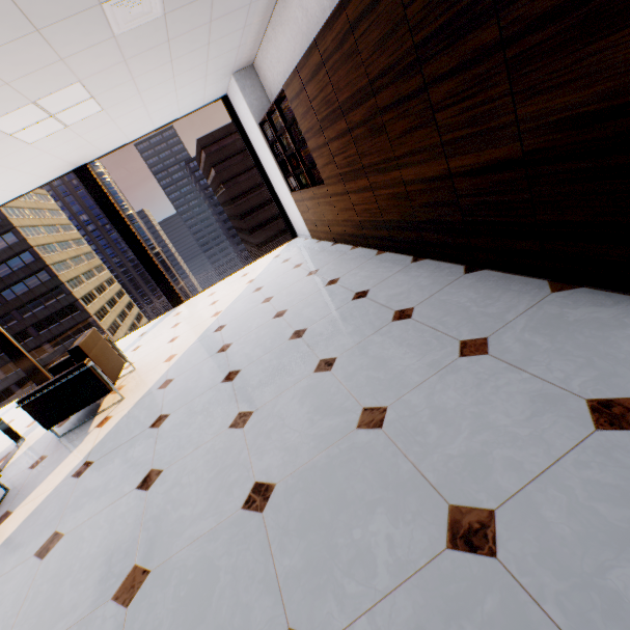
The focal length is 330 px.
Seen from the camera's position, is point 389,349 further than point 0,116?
No

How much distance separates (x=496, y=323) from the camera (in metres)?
2.10

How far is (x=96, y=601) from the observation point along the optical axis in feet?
5.52

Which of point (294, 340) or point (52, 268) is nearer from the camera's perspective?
point (294, 340)

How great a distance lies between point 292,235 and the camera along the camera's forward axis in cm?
745

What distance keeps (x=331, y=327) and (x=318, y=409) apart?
1.03 metres

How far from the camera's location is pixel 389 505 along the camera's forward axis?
143 cm

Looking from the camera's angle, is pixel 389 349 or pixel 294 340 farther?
pixel 294 340

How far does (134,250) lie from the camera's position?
6502mm

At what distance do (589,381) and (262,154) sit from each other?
6.44 meters

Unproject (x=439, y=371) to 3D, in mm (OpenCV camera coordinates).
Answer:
(737, 332, 1973)

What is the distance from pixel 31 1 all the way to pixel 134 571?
3588mm

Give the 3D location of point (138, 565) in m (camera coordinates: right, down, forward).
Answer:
(-0.94, 1.33, 1.76)

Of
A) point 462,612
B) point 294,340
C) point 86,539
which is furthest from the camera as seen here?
point 294,340

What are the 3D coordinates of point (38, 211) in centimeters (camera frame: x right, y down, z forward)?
(-5257, -1976, 6273)

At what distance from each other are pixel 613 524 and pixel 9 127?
18.1 ft

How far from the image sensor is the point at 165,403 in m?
3.29

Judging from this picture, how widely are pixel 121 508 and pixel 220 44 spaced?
5136 millimetres

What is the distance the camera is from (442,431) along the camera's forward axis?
1621 mm

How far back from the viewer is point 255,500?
1.77 meters

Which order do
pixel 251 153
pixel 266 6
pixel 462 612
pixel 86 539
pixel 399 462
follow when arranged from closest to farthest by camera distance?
pixel 462 612
pixel 399 462
pixel 86 539
pixel 266 6
pixel 251 153

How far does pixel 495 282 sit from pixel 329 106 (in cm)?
241

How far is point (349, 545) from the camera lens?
1363mm
